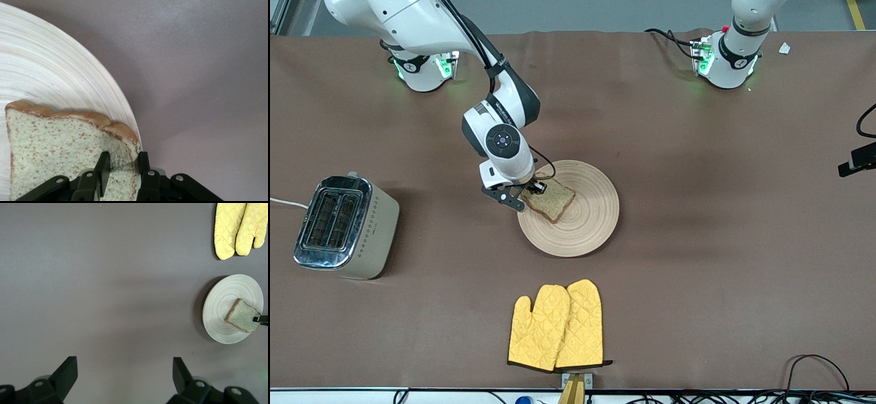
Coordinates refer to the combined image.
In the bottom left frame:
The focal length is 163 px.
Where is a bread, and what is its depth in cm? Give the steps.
Pixel: (242, 315)
Edge pixels: (238, 328), (251, 306)
Size in the image = √((251 - 238)² + (328 - 306)²) = 26 px
Real size ≈ 11.3 cm
Distance = focal length · real size / size in the image = 163 · 11.3 / 26 = 70.8 cm
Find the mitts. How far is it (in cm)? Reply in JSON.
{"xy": [238, 228], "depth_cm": 63.9}
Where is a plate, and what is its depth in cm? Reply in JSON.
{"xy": [215, 313], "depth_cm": 69.8}
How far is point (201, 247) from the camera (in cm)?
63.8
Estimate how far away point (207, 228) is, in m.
0.628
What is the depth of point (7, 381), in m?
0.566
